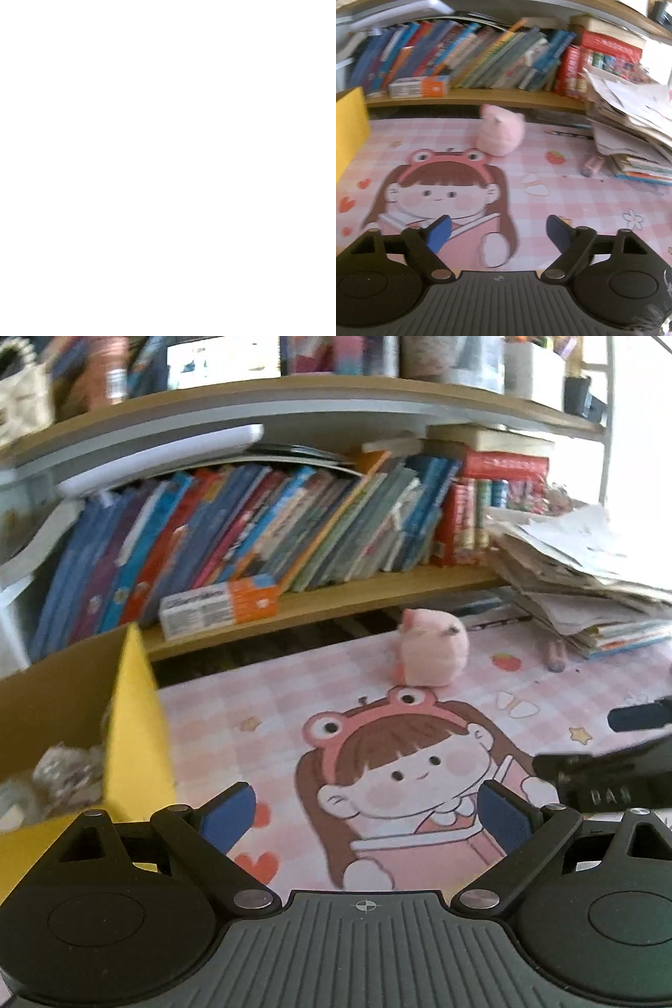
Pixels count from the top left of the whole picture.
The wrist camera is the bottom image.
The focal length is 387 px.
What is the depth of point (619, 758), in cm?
15.3
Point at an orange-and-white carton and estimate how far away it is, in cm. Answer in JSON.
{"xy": [219, 604], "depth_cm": 42.8}
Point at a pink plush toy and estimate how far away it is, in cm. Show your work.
Location: (433, 646)
Opposite edges: (429, 688), (435, 610)
Apparent size = sqrt((435 - 429)**2 + (688 - 610)**2) = 78 px
Real size ~ 8.3 cm
Distance from the camera = focal length * real size / apparent size = 387 * 8.3 / 78 = 41.2 cm
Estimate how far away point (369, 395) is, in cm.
39.5
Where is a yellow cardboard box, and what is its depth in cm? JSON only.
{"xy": [136, 708], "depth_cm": 24.7}
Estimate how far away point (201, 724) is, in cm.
36.7
